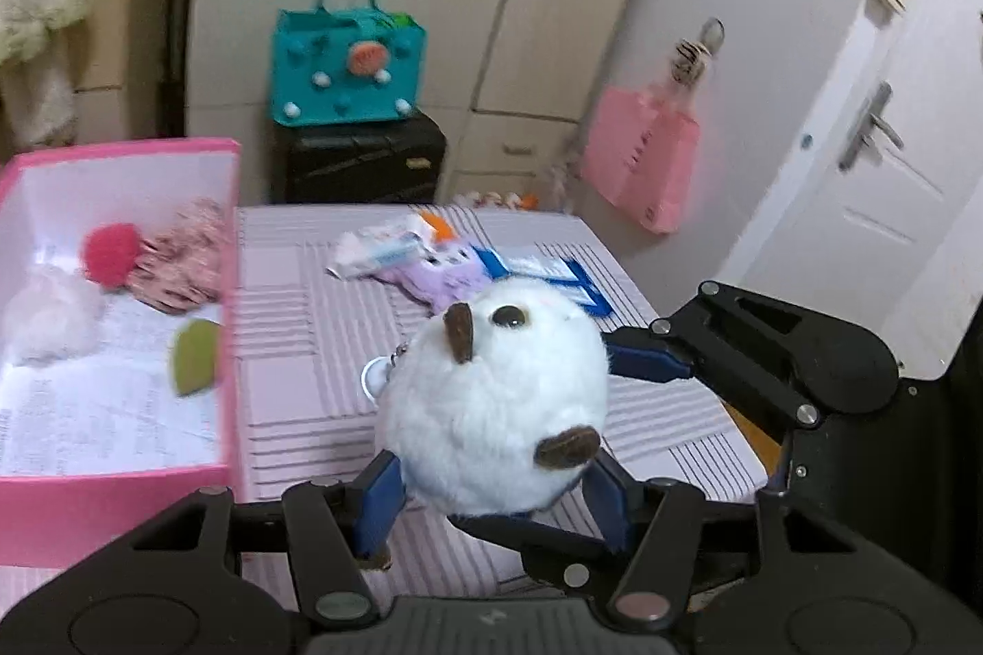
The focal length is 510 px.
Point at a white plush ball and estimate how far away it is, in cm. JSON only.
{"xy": [495, 396], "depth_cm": 13.4}
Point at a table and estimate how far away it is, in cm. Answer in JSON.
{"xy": [299, 355], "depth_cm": 36.0}
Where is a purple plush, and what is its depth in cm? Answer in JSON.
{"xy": [440, 273], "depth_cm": 42.0}
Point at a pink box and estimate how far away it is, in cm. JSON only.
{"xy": [101, 492], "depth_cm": 15.4}
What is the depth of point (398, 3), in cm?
92.9
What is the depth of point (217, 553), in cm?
6.8
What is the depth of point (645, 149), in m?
1.071
